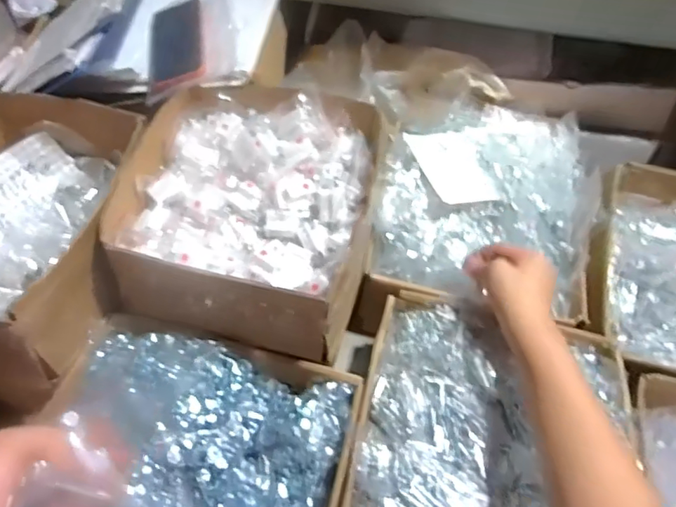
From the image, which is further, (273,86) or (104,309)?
(273,86)

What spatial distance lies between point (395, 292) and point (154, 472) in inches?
13.02

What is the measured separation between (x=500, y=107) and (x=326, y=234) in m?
0.398

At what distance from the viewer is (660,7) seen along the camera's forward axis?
0.818m

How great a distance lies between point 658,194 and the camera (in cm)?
82.9

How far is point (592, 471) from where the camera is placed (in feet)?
1.410

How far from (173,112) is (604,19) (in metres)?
0.654

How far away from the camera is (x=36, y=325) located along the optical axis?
514 millimetres

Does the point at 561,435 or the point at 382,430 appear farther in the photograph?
the point at 382,430

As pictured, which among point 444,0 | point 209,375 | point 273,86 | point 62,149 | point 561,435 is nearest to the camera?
point 561,435

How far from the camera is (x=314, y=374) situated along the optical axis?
0.597 meters

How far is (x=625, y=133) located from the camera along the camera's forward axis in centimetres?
95.1

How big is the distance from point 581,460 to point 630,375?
212mm

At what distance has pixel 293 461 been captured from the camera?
1.846 ft

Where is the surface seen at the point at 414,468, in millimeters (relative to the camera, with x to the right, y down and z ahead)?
(72, 210, 545)

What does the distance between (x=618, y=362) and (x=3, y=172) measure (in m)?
0.782

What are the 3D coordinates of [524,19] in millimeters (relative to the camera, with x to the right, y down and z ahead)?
(289, -370, 888)

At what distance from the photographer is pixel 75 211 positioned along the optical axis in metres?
0.669

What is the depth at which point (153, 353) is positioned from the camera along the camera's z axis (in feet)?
1.875

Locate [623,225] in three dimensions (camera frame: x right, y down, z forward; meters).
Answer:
(0.403, -0.040, 0.827)

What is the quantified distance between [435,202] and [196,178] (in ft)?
0.994

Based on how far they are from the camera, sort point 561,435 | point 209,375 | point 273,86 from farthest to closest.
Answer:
point 273,86, point 209,375, point 561,435
